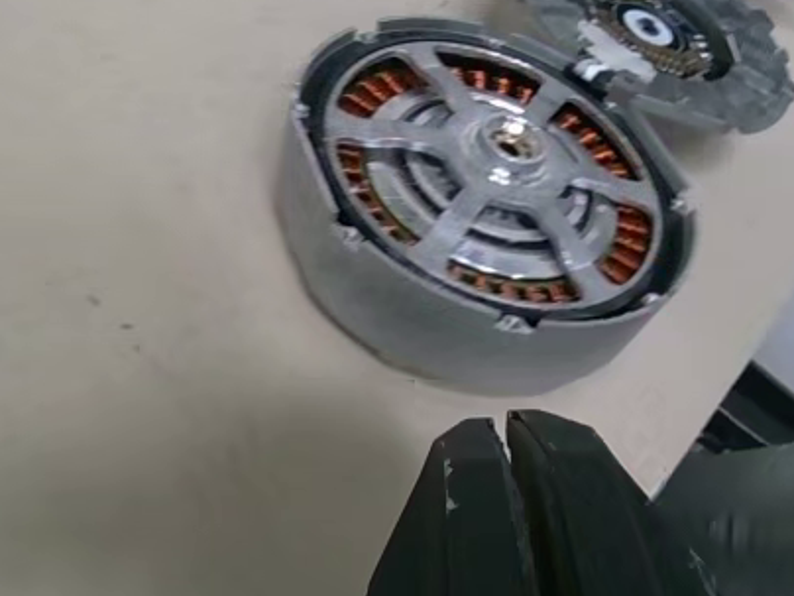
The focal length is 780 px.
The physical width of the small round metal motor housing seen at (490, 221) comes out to 9 centimeters.
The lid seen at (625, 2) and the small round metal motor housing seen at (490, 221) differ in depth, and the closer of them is the small round metal motor housing.
